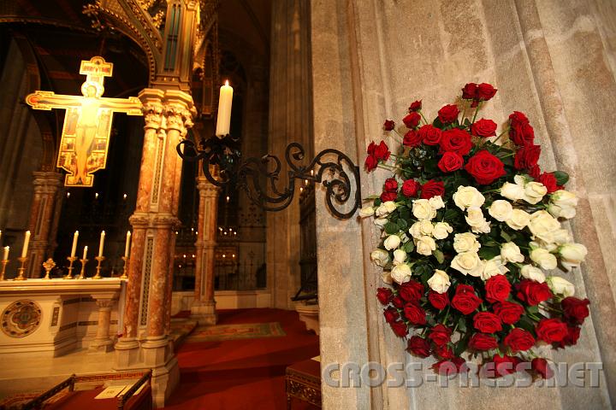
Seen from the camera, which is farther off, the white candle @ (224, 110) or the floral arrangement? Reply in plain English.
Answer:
The white candle is the more distant one.
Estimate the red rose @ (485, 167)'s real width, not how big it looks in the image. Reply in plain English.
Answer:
roughly 9.1 centimetres
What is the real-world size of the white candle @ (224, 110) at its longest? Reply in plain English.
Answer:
close to 17.3 centimetres
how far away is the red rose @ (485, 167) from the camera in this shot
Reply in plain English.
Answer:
It's 79.7 centimetres away.
